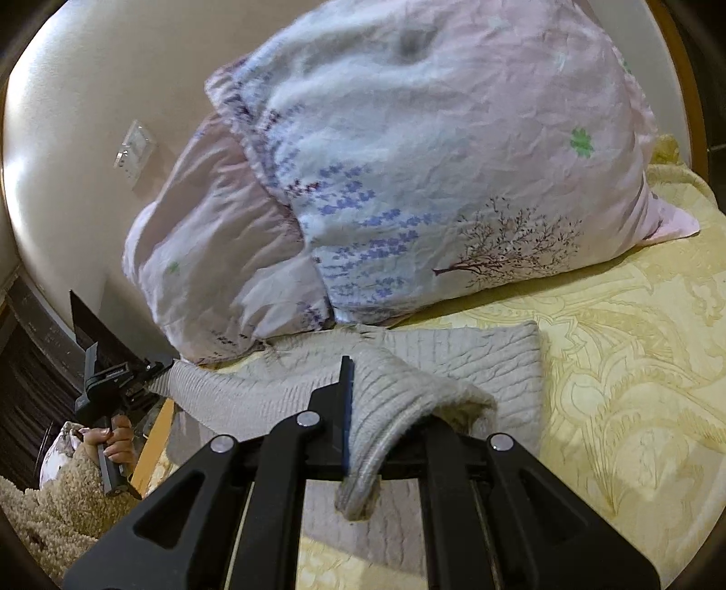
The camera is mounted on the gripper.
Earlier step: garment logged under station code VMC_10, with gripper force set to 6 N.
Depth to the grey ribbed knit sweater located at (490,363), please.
about 196 mm
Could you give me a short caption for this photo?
Two grippers hold a grey ribbed knit garment on a bed with floral pillows.
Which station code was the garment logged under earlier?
It was logged under station code VMC_10.
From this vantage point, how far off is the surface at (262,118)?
about 261 mm
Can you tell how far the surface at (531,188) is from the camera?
about 170 mm
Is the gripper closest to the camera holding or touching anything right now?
Yes, it is gripping part of a grey ribbed knit fabric.
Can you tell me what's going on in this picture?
A black gripper in the foreground and another one held by a person in a fuzzy sleeve are handling a grey ribbed knit fabric on a yellow patterned bedspread, with two floral pillows behind it.
